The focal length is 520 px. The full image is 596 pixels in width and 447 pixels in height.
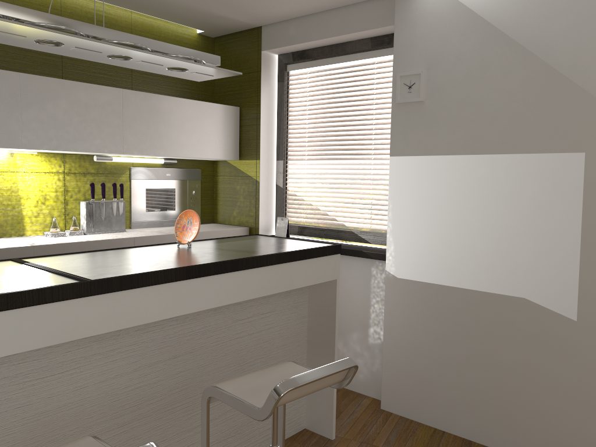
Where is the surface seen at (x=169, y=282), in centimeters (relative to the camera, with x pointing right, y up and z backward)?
(-50, -23, -202)

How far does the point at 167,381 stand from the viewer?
230 cm

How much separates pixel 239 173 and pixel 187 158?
0.45 m

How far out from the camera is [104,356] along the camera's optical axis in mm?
2059

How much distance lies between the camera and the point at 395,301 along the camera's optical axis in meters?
3.27

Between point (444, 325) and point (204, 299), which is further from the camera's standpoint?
point (444, 325)

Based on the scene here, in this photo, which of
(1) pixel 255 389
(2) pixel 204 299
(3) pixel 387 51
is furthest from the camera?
(3) pixel 387 51

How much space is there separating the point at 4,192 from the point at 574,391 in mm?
3457

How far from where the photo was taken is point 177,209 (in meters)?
4.21

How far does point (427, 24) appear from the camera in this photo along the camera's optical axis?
3026 mm

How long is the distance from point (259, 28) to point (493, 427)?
323 centimetres

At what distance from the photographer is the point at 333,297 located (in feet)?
9.54

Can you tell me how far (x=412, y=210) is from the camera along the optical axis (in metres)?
3.15

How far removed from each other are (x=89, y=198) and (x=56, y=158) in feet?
1.17

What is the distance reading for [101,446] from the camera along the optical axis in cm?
145

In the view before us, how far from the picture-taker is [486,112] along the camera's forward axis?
9.29ft

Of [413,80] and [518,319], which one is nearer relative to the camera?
[518,319]

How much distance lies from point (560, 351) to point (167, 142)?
9.22 ft

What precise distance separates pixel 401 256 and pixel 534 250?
2.57 feet

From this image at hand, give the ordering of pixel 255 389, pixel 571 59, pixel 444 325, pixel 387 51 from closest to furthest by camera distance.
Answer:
1. pixel 255 389
2. pixel 571 59
3. pixel 444 325
4. pixel 387 51

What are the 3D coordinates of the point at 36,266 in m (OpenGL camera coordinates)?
(-1.02, -0.17, -2.01)

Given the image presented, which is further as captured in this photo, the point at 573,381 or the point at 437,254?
the point at 437,254

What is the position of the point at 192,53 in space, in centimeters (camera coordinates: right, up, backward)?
(-49, 78, -237)
